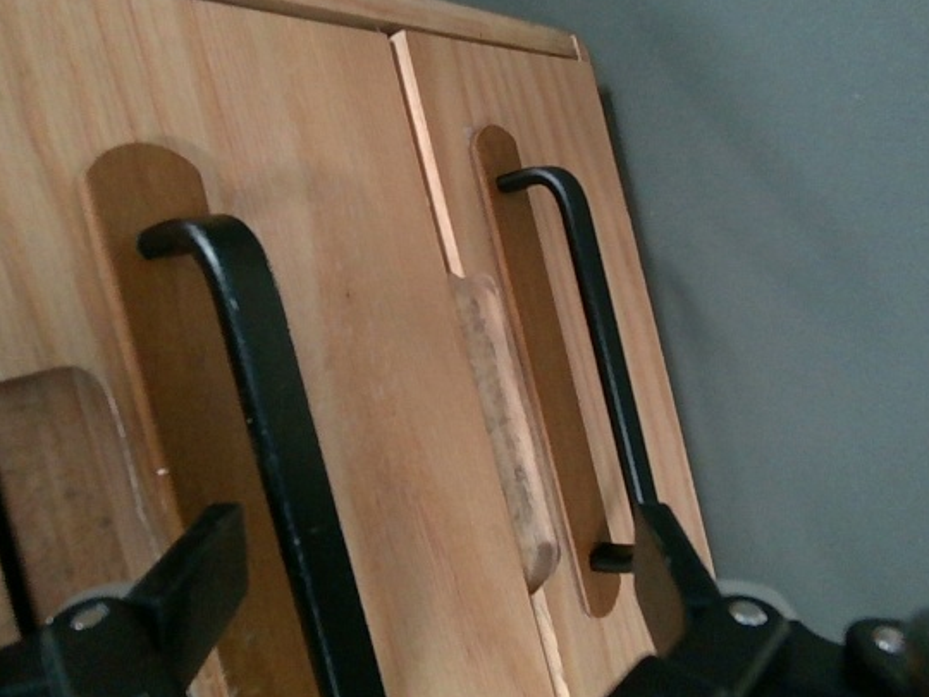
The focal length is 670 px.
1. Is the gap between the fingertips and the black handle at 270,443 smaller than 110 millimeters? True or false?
True
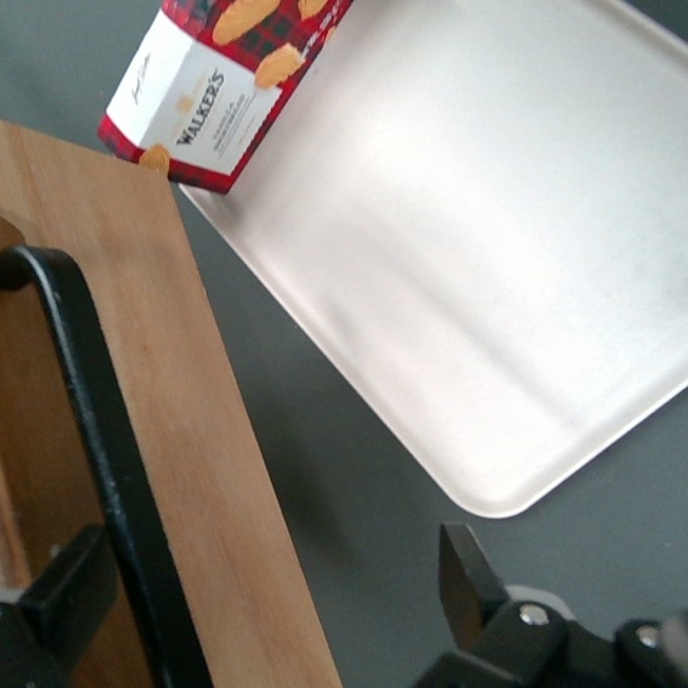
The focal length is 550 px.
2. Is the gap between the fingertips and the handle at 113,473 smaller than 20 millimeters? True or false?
False
